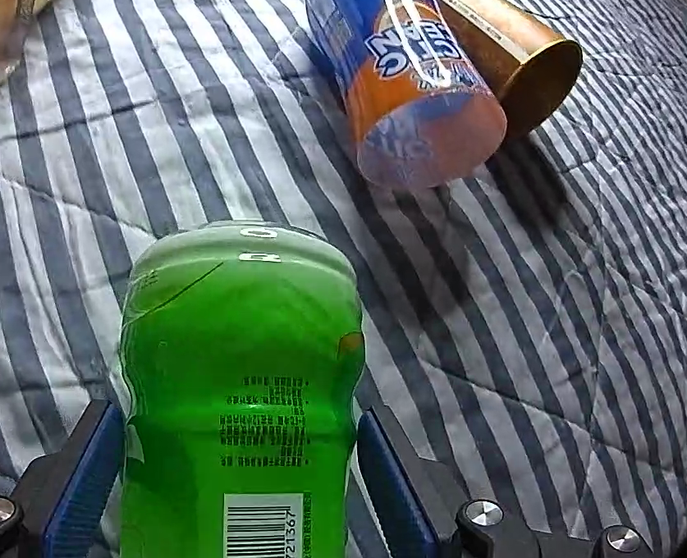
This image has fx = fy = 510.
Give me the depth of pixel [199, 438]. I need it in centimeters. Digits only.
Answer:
9.8
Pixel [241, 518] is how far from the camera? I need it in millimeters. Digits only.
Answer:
94
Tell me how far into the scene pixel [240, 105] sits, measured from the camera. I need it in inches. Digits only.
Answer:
8.6
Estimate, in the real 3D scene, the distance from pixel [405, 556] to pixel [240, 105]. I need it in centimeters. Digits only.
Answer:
19.7
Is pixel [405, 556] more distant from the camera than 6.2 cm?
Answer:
yes
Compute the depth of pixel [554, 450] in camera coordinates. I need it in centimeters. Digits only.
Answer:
20.3
